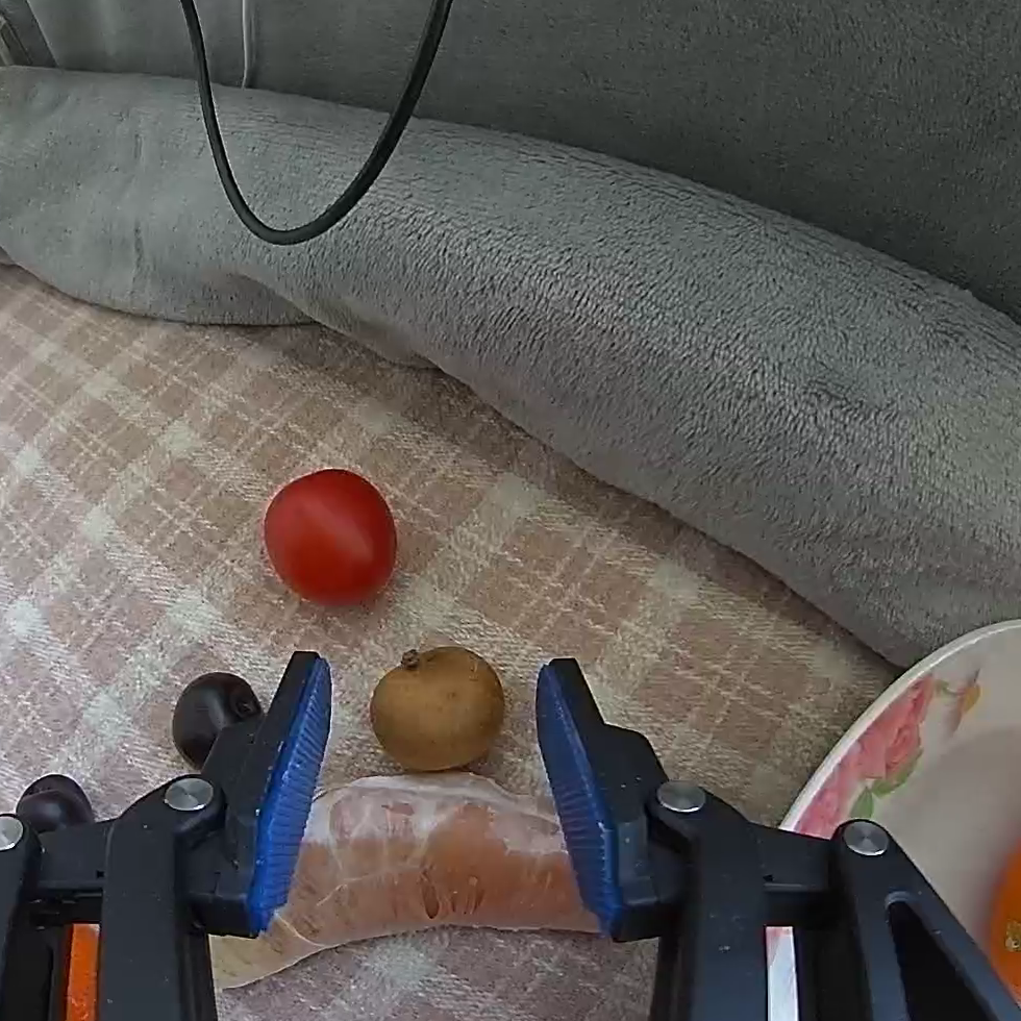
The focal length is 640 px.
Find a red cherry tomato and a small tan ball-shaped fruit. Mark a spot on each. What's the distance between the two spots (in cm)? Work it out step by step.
Red cherry tomato: pixel (331, 542), depth: about 13.3 cm
Small tan ball-shaped fruit: pixel (436, 711), depth: about 11.9 cm
Gap across the image: about 3.8 cm
Depth gap = 13.3 - 11.9 = 1.4 cm
Distance = sqrt(gap across the image^2 + depth gap^2) = sqrt(3.8^2 + 1.4^2) = 4.0 cm
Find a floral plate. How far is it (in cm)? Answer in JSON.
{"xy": [940, 791], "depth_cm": 9.9}
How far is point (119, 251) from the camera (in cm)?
20.0
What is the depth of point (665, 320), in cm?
11.1
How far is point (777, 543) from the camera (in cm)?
13.1
